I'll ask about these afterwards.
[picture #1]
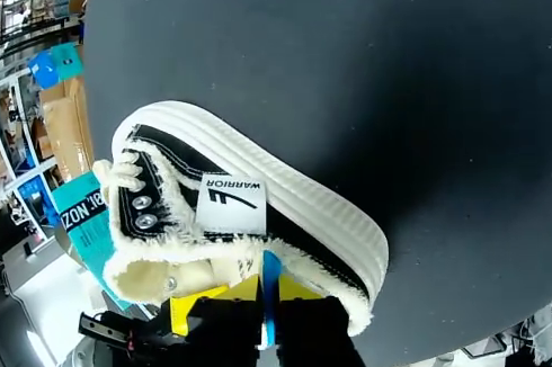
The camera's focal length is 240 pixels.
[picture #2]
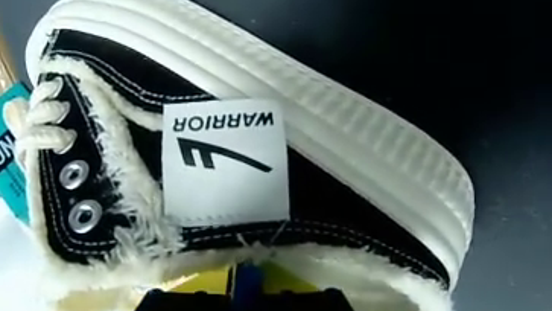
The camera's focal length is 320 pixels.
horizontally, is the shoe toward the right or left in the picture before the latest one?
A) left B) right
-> A) left
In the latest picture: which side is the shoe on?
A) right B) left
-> A) right
